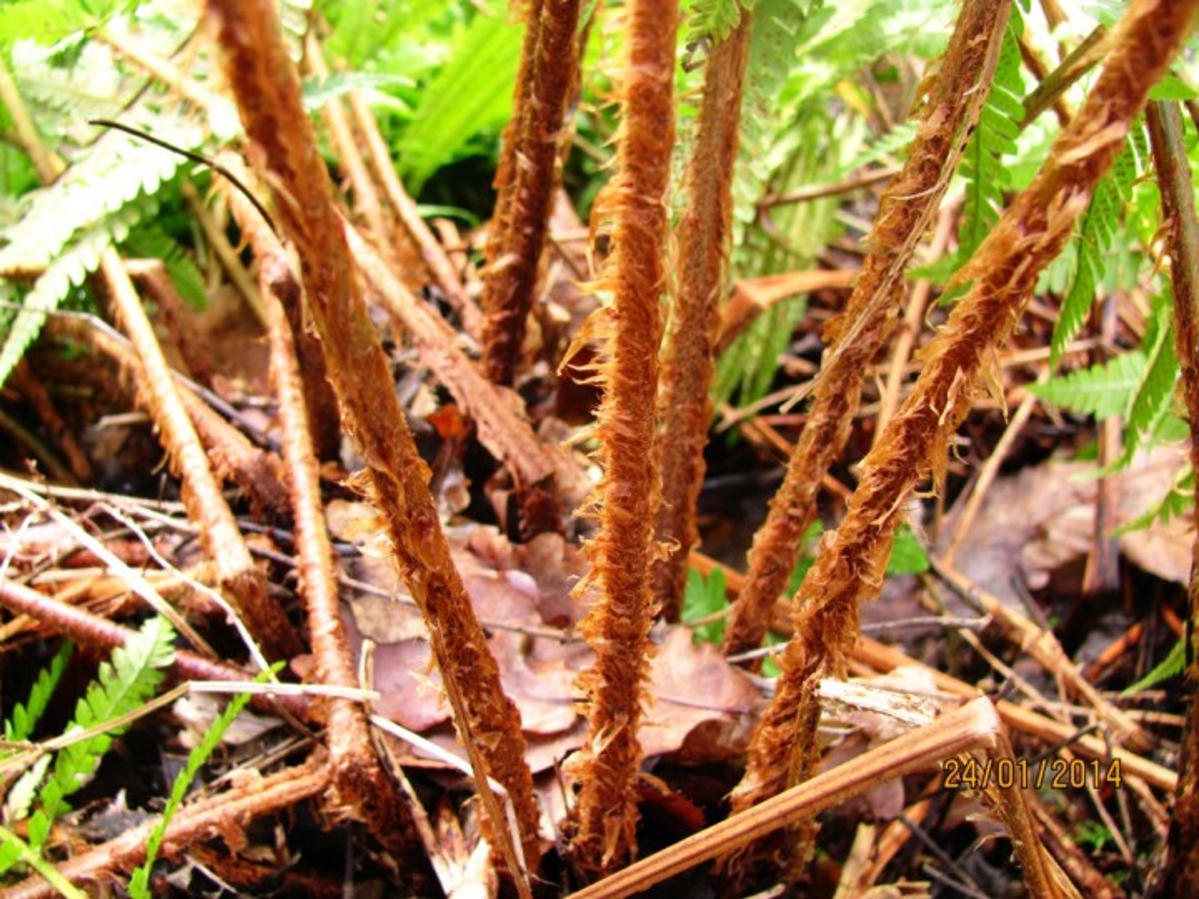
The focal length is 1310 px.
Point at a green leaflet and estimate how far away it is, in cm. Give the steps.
Location: (102, 710)
Edges: (29, 841), (165, 620)
Apparent span = √((165 − 29)² + (841 − 620)²) = 259 px
Physical span ≈ 8.3 cm
Depth = focal length × physical span ÷ apparent span = 1310 × 8.3 ÷ 259 = 42.0 cm
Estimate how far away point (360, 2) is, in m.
0.632
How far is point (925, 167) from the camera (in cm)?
35.2
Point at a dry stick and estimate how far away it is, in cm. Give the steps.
Location: (323, 600)
Edges: (263, 225), (393, 854)
Apparent span = √((393 − 263)² + (854 − 225)²) = 642 px
Physical span ≈ 21.2 cm
Depth = focal length × physical span ÷ apparent span = 1310 × 21.2 ÷ 642 = 43.3 cm
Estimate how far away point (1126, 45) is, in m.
0.283
